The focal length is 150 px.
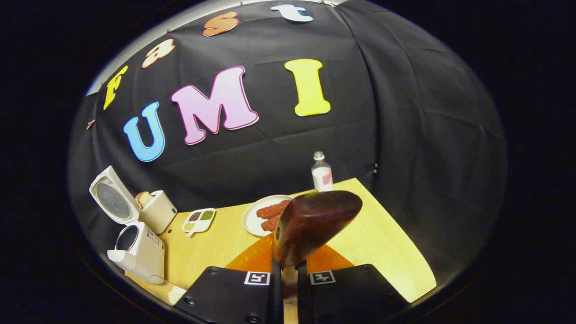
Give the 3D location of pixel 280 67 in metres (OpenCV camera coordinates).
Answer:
(-0.034, -0.464, 0.515)

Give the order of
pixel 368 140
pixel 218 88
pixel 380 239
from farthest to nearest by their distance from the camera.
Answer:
pixel 368 140 > pixel 218 88 > pixel 380 239

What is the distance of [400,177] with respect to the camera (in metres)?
0.60

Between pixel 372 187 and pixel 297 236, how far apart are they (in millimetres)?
918

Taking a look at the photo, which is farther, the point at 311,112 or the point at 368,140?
the point at 368,140

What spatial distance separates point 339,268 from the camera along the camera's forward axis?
0.07m

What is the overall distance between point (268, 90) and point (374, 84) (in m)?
0.54

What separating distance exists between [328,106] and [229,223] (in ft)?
2.25

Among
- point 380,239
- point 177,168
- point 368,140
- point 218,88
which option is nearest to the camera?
point 380,239

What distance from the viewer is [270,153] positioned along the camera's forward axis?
64.0 cm

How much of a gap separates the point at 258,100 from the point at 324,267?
0.62 meters

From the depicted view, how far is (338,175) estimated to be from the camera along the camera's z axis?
730 mm

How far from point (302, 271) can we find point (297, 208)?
0.06 metres

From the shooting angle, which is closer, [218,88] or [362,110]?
[218,88]

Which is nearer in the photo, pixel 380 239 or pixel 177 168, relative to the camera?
pixel 380 239

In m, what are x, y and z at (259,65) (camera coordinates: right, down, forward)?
(-0.120, -0.471, 0.499)

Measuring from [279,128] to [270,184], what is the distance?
0.976 feet

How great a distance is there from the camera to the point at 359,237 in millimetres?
297

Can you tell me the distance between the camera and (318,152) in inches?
16.90

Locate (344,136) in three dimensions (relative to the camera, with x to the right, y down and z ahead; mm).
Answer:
(269, -141, 663)

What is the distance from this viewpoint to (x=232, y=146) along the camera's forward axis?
605mm

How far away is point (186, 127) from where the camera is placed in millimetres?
532

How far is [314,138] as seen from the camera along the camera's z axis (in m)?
0.65
